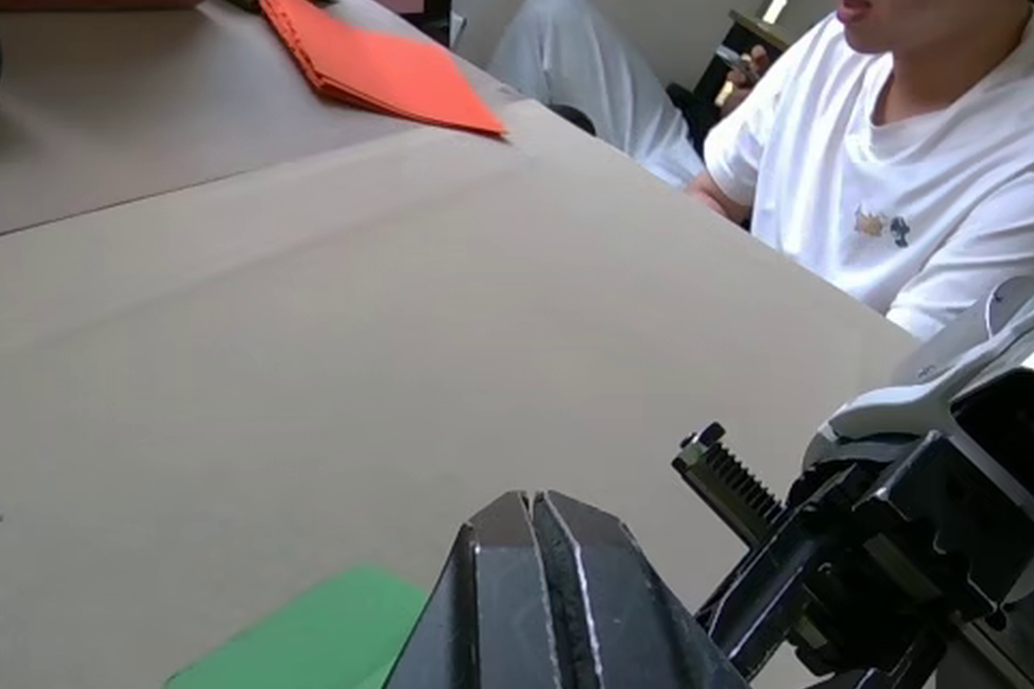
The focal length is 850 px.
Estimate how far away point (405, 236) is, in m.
0.43
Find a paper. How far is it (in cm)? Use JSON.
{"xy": [403, 75], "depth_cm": 57.3}
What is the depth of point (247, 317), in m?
0.33
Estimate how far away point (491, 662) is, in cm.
6.5
